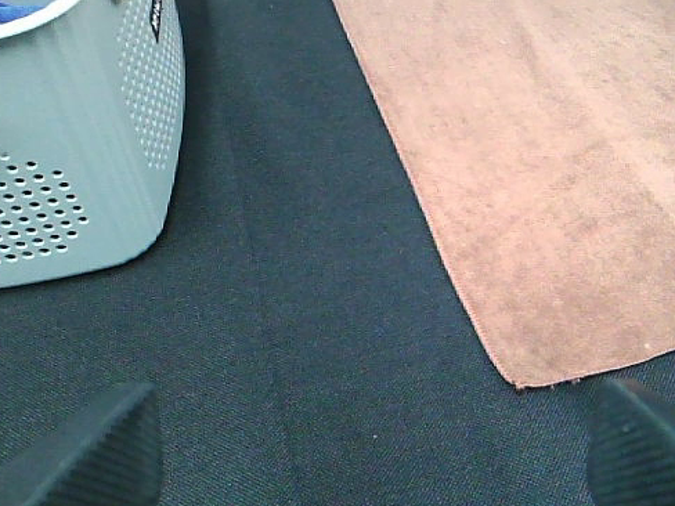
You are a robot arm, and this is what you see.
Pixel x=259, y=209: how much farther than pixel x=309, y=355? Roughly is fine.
3 inches.
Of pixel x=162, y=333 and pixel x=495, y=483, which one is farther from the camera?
Pixel x=162, y=333 lies farther out.
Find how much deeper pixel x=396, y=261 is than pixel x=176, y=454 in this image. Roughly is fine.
Pixel x=396, y=261 is farther by 3 inches.
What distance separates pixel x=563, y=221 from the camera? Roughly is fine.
It's 19 inches away.
